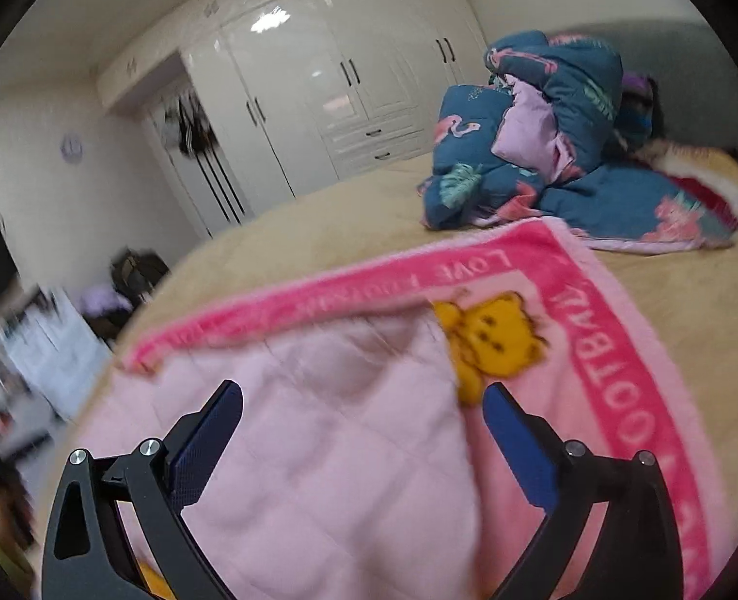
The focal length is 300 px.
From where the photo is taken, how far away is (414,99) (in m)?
1.970

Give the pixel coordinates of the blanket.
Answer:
(621,371)

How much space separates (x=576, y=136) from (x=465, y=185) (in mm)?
320

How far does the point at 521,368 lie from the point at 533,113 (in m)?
0.624

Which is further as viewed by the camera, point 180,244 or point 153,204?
point 180,244

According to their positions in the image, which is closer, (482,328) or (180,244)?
(482,328)

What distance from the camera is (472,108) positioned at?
64.4 centimetres

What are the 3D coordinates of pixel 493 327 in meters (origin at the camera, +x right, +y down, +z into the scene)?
(0.155, 0.034, 0.346)

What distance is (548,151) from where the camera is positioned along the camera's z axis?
0.535 meters

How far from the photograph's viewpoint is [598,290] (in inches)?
12.75

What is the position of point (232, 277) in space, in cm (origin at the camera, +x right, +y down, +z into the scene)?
(-41.8, -7.0, 84.5)

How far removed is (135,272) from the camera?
1714 mm

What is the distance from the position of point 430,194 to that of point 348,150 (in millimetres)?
1891

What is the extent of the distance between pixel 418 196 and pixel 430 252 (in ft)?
1.368

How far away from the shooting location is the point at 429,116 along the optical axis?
6.752 feet

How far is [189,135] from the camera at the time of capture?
233.6cm

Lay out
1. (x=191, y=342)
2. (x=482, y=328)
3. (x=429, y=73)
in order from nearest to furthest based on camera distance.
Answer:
(x=482, y=328) < (x=191, y=342) < (x=429, y=73)

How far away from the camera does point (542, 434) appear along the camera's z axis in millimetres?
72
